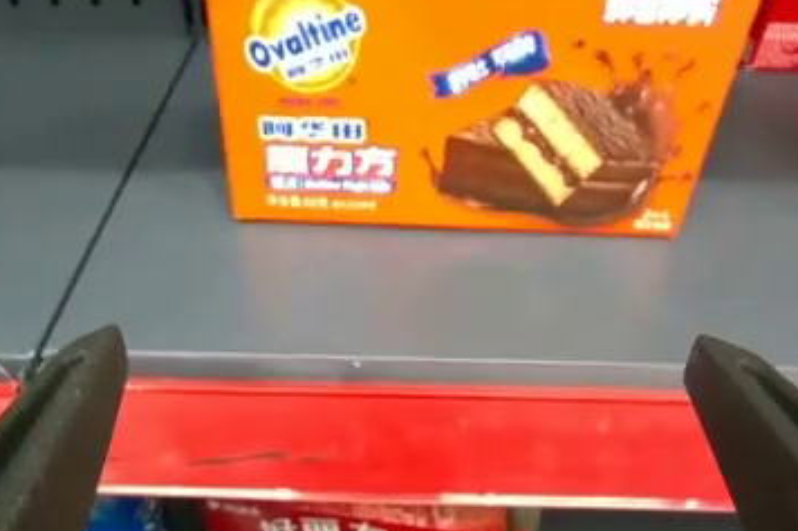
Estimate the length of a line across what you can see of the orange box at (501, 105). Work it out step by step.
True size ≈ 17.8 cm
Endpoints: (218, 105), (722, 105)
Size in pixels = 722 − 218 = 504 px
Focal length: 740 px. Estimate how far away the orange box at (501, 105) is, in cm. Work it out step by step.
Distance = focal length × true size / size in pixels = 740 × 17.8 / 504 = 26.1 cm
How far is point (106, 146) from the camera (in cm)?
34.8
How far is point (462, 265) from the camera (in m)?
0.280
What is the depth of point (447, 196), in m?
0.287
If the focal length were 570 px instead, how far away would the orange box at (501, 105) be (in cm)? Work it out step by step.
Distance = focal length × true size / size in pixels = 570 × 17.8 / 504 = 20.1 cm
